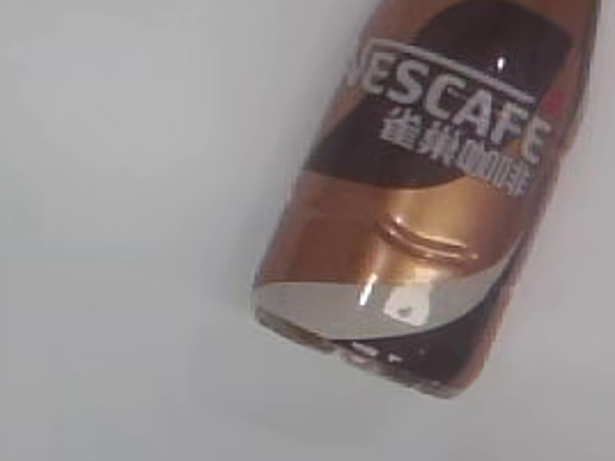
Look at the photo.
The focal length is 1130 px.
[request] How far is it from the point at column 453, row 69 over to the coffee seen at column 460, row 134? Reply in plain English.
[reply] roughly 0.014m
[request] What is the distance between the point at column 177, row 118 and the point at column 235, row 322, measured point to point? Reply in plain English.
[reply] About 0.055m.
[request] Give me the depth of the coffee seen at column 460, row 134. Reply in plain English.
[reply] Maybe 0.241m.
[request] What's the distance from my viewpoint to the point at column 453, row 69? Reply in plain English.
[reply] Approximately 0.243m.
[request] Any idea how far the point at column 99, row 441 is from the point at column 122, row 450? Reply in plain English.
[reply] approx 0.006m
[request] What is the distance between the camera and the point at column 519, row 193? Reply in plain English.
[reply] Its depth is about 0.246m.
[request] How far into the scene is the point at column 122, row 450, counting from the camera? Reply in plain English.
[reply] It's 0.300m away.
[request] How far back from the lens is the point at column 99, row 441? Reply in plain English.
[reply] The point at column 99, row 441 sits about 0.300m away.
